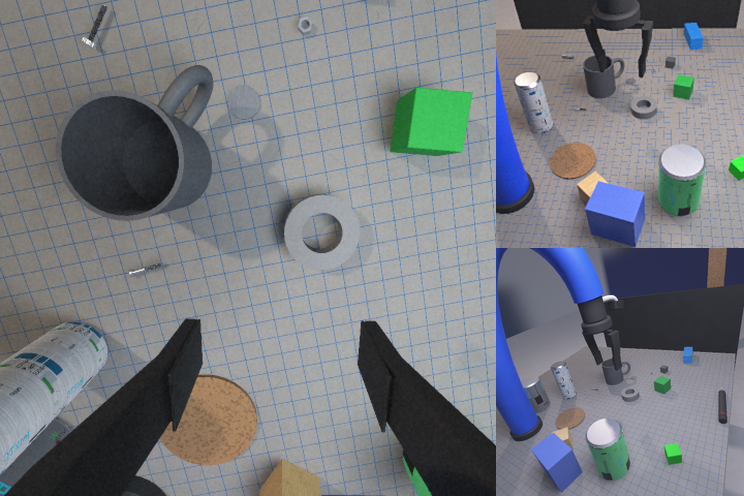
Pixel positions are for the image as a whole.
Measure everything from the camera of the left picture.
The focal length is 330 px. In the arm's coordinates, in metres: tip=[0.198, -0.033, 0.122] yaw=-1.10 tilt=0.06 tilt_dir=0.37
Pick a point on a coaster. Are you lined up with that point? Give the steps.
Coaster: pixel (213, 423)
Going straight down, the gripper lands at: (281, 270)
Error right in the image: about -0.061 m
Error up in the image: about -0.146 m
Image right, in the arm's axes = (cos(yaw), sin(yaw)) = (cos(-1.10), sin(-1.10)) = (0.454, -0.891)
Image up, in the arm's axes = (-sin(yaw), cos(yaw)) = (0.891, 0.454)
Move = error right * image right + error up * image up = -0.061 * (0.454, -0.891) + (-0.146) * (0.891, 0.454) = (-0.158, -0.012) m
Target = tip + move = (0.198, -0.033) + (-0.158, -0.012) = (0.040, -0.045) m
Distance to move = sqrt((-0.158)^2 + (-0.012)^2) = 0.158 m
Lined up (within 0.02 m)? 0.158 >= 0.02, so no
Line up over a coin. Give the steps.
Coin: pixel (243, 102)
Going straight down, the gripper lands at: (281, 270)
Error right in the image: about -0.031 m
Error up in the image: about 0.133 m
Image right, in the arm's axes = (cos(yaw), sin(yaw)) = (cos(-1.10), sin(-1.10)) = (0.454, -0.891)
Image up, in the arm's axes = (-sin(yaw), cos(yaw)) = (0.891, 0.454)
Move = error right * image right + error up * image up = -0.031 * (0.454, -0.891) + 0.133 * (0.891, 0.454) = (0.104, 0.088) m
Target = tip + move = (0.198, -0.033) + (0.104, 0.088) = (0.302, 0.055) m
Distance to move = sqrt(0.104^2 + 0.088^2) = 0.136 m
Lined up already (within 0.02 m)? 0.136 >= 0.02, so no
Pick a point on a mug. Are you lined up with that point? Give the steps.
Mug: pixel (136, 150)
Going straight down, the gripper lands at: (281, 270)
Error right in the image: about -0.114 m
Error up in the image: about 0.096 m
Image right, in the arm's axes = (cos(yaw), sin(yaw)) = (cos(-1.10), sin(-1.10)) = (0.454, -0.891)
Image up, in the arm's axes = (-sin(yaw), cos(yaw)) = (0.891, 0.454)
Move = error right * image right + error up * image up = -0.114 * (0.454, -0.891) + 0.096 * (0.891, 0.454) = (0.034, 0.145) m
Target = tip + move = (0.198, -0.033) + (0.034, 0.145) = (0.232, 0.112) m
Distance to move = sqrt(0.034^2 + 0.145^2) = 0.149 m
Lined up (within 0.02 m)? 0.149 >= 0.02, so no
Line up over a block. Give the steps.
Block: pixel (431, 122)
Going straight down, the gripper lands at: (281, 270)
Error right in the image: about 0.100 m
Error up in the image: about 0.115 m
Image right, in the arm's axes = (cos(yaw), sin(yaw)) = (cos(-1.10), sin(-1.10)) = (0.454, -0.891)
Image up, in the arm's axes = (-sin(yaw), cos(yaw)) = (0.891, 0.454)
Move = error right * image right + error up * image up = 0.100 * (0.454, -0.891) + 0.115 * (0.891, 0.454) = (0.148, -0.037) m
Target = tip + move = (0.198, -0.033) + (0.148, -0.037) = (0.346, -0.070) m
Distance to move = sqrt(0.148^2 + (-0.037)^2) = 0.153 m
Lined up already (within 0.02 m)? 0.153 >= 0.02, so no
